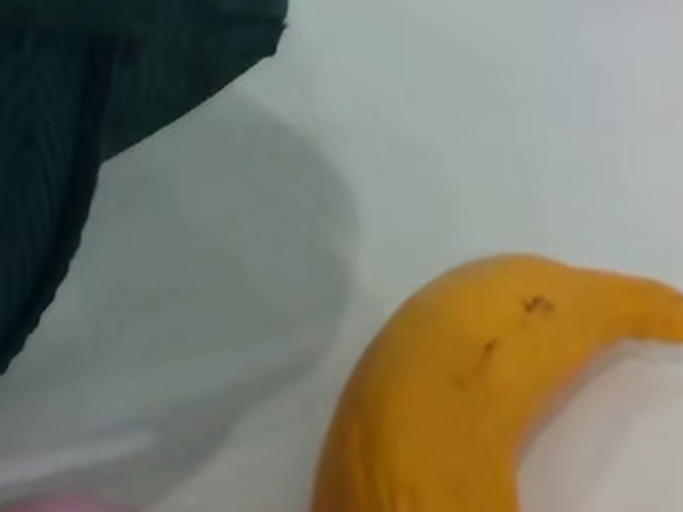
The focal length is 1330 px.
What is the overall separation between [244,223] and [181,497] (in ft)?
0.24

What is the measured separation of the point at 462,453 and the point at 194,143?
0.11 meters

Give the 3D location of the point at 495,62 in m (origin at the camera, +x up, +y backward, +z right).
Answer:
(0.052, -0.361, 0.041)

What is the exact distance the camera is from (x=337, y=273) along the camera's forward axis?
0.30m

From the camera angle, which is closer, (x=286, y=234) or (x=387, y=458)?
(x=387, y=458)

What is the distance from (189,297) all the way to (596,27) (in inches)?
6.22

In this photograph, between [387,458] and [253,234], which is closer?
[387,458]

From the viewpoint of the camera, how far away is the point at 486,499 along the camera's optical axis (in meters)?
0.23

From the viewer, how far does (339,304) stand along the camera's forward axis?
0.966 ft

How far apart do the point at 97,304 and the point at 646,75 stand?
17.3cm

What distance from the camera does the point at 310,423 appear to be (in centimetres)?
27.2

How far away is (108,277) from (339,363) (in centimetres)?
5.3

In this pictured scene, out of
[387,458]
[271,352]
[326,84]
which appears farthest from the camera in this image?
[326,84]

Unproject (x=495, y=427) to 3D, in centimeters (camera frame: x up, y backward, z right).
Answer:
(-3.1, -24.7, 2.8)

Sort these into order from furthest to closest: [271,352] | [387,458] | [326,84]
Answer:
[326,84], [271,352], [387,458]

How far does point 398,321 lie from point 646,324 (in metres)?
0.06

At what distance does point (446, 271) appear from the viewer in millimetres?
280

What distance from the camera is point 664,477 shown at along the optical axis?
28.6 cm

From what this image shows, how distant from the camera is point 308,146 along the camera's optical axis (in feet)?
1.06

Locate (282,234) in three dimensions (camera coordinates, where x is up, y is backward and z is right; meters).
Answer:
(0.005, -0.304, -0.014)

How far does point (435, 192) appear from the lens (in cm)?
32.5

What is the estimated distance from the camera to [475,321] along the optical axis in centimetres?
26.0
